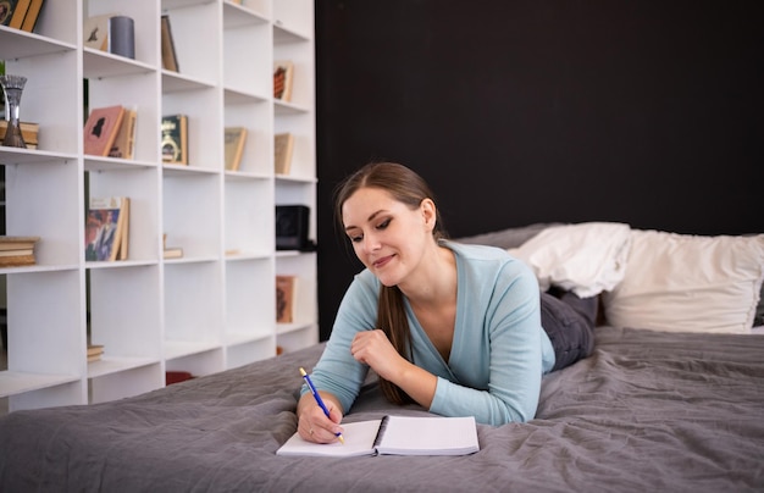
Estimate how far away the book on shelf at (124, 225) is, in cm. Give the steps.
Edge pixels: (127, 197), (122, 261)
Physical size ≈ 25.8 cm
Apparent size = sqrt((127 - 122)^2 + (261 - 197)^2) = 64 px
Focal length ≈ 740 px
Distance from the camera = focal length * physical size / apparent size = 740 * 25.8 / 64 = 298.3 cm
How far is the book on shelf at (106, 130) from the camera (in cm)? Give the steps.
Edge pixels: (111, 106), (93, 155)
Physical size ≈ 20.7 cm
Apparent size = sqrt((111 - 93)^2 + (155 - 106)^2) = 52 px
Distance from the camera = focal length * physical size / apparent size = 740 * 20.7 / 52 = 294.6 cm
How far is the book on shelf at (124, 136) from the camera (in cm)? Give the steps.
Edge pixels: (126, 108), (120, 158)
Physical size ≈ 20.0 cm
Apparent size = sqrt((126 - 120)^2 + (158 - 108)^2) = 50 px
Distance from the camera = focal length * physical size / apparent size = 740 * 20.0 / 50 = 296.0 cm
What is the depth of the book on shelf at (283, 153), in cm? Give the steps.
Edge pixels: (284, 133), (284, 174)
Physical size ≈ 22.6 cm
Apparent size = 174 - 133 = 41 px
Distance from the camera = focal length * physical size / apparent size = 740 * 22.6 / 41 = 407.9 cm
